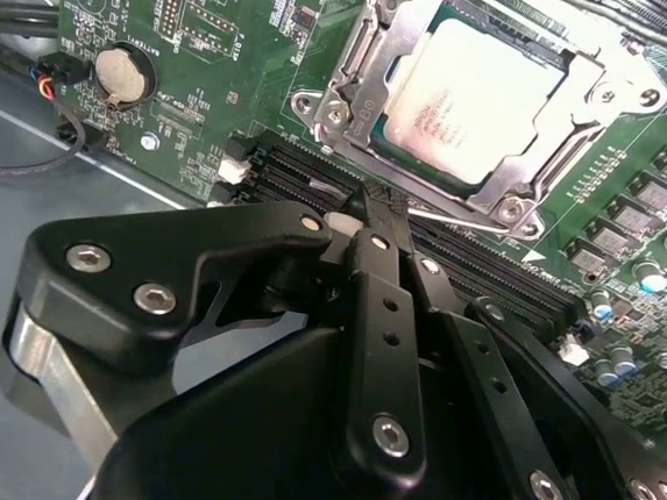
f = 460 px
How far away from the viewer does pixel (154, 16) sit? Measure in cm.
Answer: 15.9
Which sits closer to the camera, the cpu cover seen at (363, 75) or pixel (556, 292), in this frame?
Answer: cpu cover seen at (363, 75)
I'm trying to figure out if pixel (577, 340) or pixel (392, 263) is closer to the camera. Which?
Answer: pixel (392, 263)
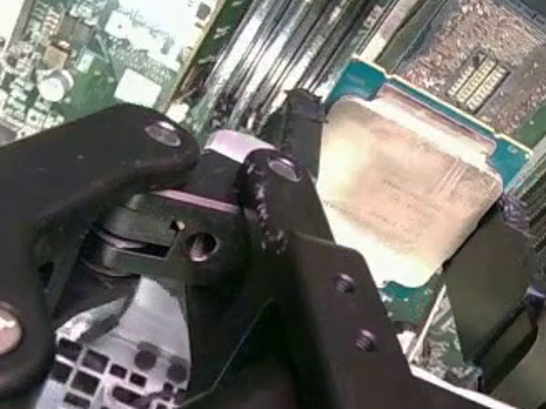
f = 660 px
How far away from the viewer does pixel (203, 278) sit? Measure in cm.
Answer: 10.7
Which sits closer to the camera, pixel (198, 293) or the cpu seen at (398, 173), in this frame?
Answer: pixel (198, 293)
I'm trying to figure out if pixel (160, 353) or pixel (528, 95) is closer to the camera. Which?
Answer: pixel (528, 95)
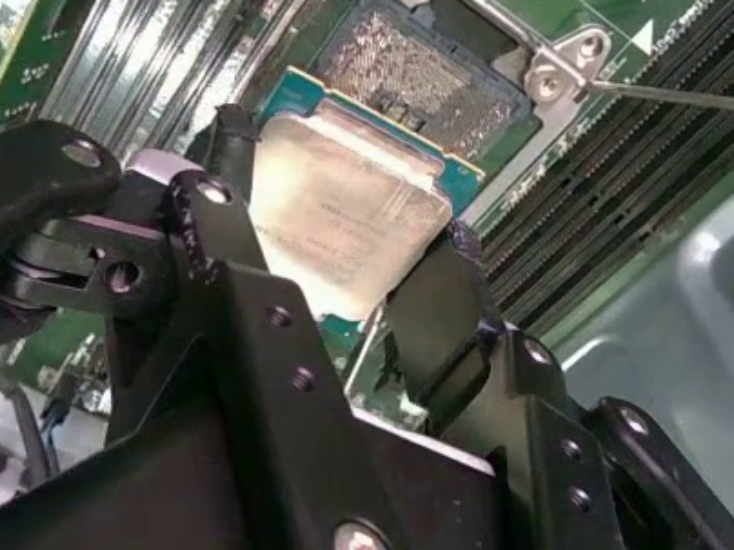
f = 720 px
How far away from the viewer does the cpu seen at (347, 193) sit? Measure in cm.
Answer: 14.2
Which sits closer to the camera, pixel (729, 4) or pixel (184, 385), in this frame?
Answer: pixel (184, 385)
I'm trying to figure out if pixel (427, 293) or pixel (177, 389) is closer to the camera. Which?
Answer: pixel (177, 389)
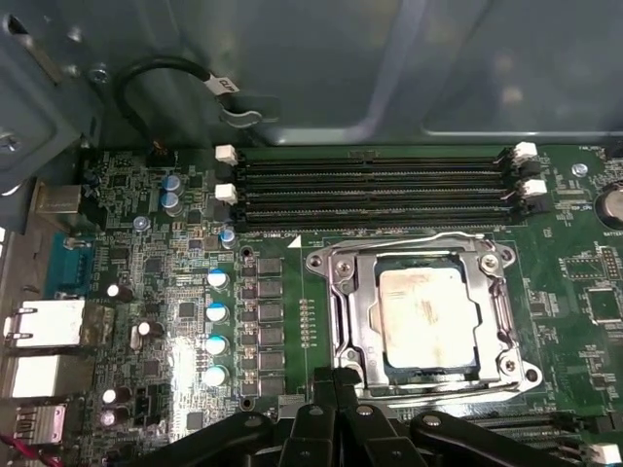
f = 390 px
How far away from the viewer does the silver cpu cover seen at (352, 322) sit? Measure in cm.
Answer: 17.0
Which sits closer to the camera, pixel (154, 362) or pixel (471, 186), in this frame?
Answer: pixel (154, 362)
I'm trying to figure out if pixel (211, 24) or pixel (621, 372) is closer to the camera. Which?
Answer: pixel (211, 24)
